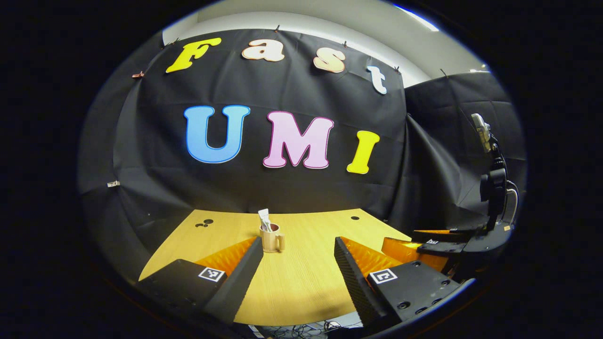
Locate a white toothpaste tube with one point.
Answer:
(264, 217)

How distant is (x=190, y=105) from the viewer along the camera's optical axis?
1.721ft

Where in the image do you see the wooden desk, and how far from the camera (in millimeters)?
(301, 282), 340 millimeters

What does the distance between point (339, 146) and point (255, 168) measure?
48.1 centimetres

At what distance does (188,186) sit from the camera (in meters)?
0.629

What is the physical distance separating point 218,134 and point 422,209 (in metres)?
1.309

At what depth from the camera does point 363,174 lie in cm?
91.7

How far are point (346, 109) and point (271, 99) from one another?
0.427 metres

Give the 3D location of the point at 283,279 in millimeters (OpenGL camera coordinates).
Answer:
(-55, -367, -350)

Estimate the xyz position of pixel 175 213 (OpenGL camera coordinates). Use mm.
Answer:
(-699, -252, -598)

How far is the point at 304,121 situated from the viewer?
729 millimetres

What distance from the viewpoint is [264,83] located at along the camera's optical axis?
24.45 inches

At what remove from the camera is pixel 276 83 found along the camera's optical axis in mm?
639

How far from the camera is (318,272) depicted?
0.388 m

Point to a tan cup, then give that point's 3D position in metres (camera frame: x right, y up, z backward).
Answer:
(272,239), at (-0.105, -0.269, -0.487)

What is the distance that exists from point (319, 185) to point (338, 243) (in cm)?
72.2

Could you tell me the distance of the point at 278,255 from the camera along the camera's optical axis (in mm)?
473

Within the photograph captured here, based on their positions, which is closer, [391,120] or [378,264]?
[378,264]

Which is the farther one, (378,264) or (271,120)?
(271,120)

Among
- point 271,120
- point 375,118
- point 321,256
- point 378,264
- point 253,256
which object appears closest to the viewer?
point 378,264
